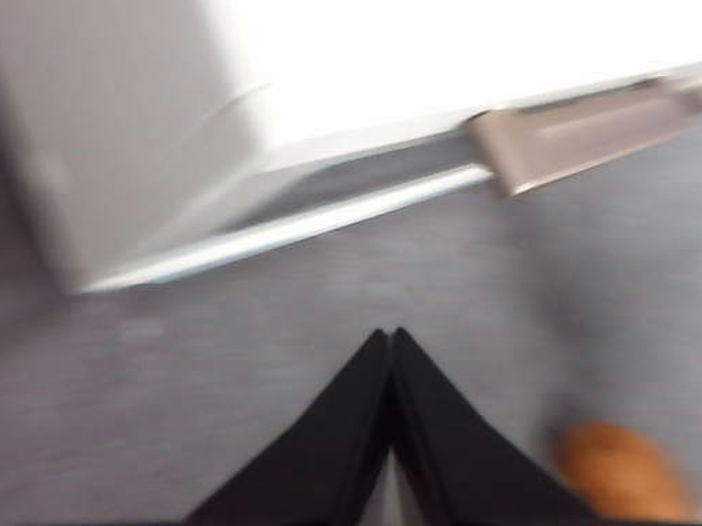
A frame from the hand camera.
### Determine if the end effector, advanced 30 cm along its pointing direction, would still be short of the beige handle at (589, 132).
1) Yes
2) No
2

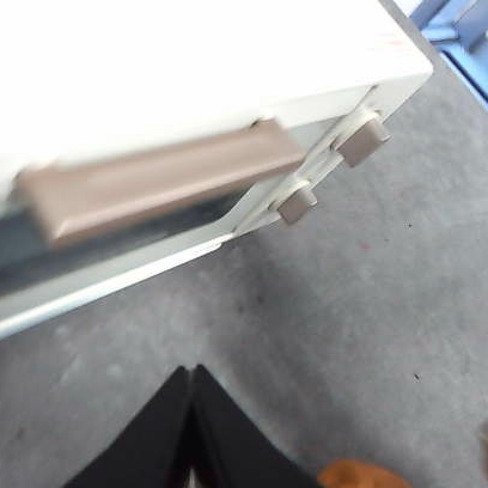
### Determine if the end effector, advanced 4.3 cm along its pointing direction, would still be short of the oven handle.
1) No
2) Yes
2

